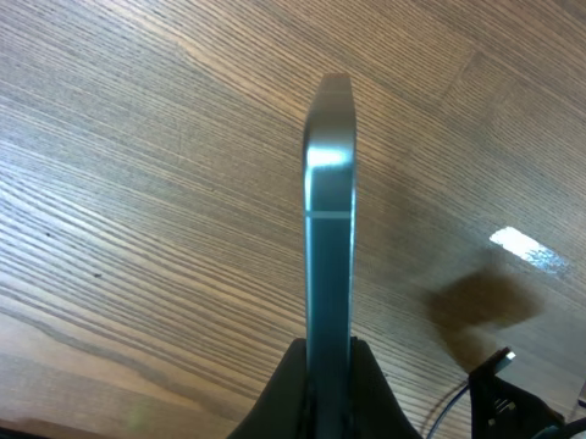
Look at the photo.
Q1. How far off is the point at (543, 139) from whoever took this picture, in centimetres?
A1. 27.3 centimetres or so.

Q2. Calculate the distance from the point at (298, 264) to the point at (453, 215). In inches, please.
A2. approx 4.9 inches

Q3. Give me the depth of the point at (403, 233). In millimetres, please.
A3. I'd estimate 300 millimetres.

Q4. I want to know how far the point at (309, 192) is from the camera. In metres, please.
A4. Estimated at 0.062 metres.

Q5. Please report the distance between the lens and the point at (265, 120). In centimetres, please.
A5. Approximately 26.5 centimetres.

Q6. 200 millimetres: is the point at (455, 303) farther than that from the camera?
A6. Yes

